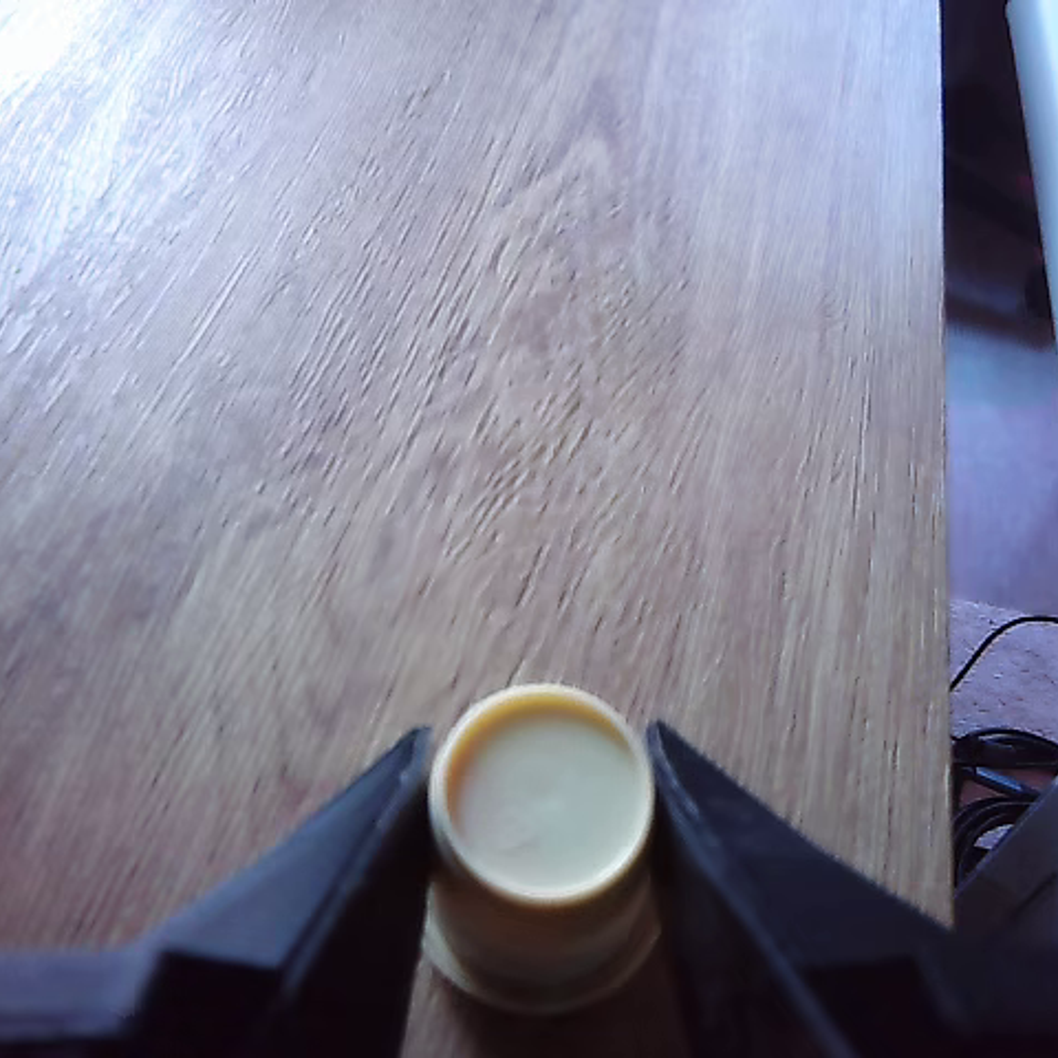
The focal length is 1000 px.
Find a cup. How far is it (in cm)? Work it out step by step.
Position in the image: (543, 924)
Endpoints: (437, 848), (644, 848)
Size in the image = 644 - 437 = 207 px
Actual size ≈ 2.2 cm
Distance from the camera = focal length × actual size / size in the image = 1000 × 2.2 / 207 = 10.6 cm
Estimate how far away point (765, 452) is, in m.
0.187
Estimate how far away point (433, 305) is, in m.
0.205
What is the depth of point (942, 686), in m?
0.163
